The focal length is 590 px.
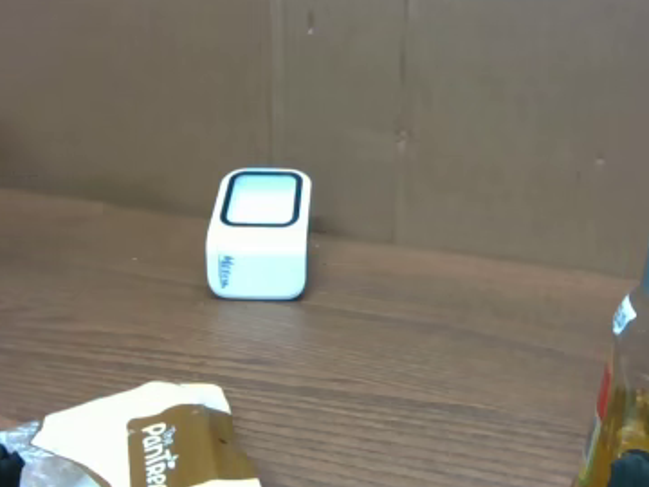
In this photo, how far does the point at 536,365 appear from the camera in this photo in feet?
1.443

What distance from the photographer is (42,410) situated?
0.389m

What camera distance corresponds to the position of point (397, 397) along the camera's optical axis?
0.405m

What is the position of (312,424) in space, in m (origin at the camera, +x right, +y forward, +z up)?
(-0.007, 0.379, -0.119)

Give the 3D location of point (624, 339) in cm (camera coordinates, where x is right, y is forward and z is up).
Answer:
(13.4, 25.7, -4.3)

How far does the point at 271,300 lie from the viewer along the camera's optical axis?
0.533m

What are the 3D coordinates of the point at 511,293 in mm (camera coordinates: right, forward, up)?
(176, 549, -47)

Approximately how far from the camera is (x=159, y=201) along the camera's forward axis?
759mm

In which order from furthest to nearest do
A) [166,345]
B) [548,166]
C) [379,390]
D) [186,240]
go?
[186,240] → [548,166] → [166,345] → [379,390]

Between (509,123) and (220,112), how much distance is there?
0.319m

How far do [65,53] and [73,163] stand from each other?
0.144 m

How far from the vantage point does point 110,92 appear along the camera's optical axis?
72.5 centimetres

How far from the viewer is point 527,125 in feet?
1.819

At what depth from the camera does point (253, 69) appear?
0.639m

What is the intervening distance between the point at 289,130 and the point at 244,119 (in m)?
0.057

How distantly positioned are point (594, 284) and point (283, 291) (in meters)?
0.301

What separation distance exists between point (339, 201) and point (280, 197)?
121 mm

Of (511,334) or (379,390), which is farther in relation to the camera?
(511,334)

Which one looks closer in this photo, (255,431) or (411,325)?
(255,431)

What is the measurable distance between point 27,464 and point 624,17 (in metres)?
0.544

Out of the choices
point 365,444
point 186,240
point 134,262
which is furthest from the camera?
point 186,240

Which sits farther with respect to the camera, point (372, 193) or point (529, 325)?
point (372, 193)

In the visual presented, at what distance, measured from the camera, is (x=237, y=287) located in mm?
526
